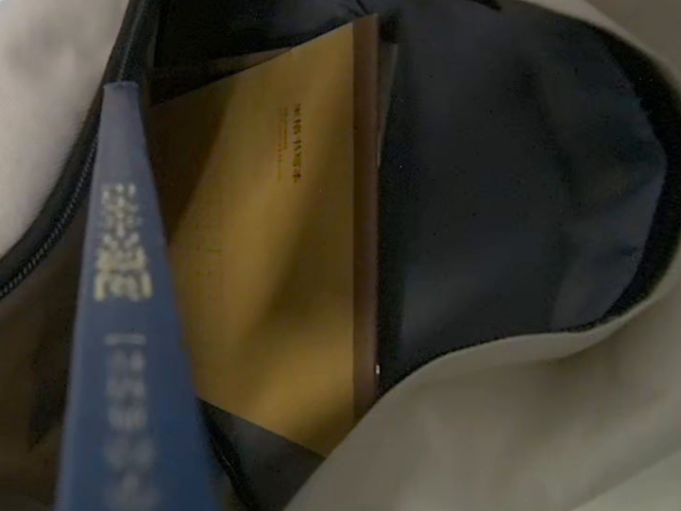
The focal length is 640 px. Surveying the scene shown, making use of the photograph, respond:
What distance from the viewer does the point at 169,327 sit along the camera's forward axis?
0.07 metres

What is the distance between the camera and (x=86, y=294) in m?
0.07

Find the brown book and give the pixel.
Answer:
(280, 247)

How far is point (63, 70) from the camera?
0.17 m

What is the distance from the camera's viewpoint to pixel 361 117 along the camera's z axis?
0.29m

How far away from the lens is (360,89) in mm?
292

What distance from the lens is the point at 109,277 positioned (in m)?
0.07
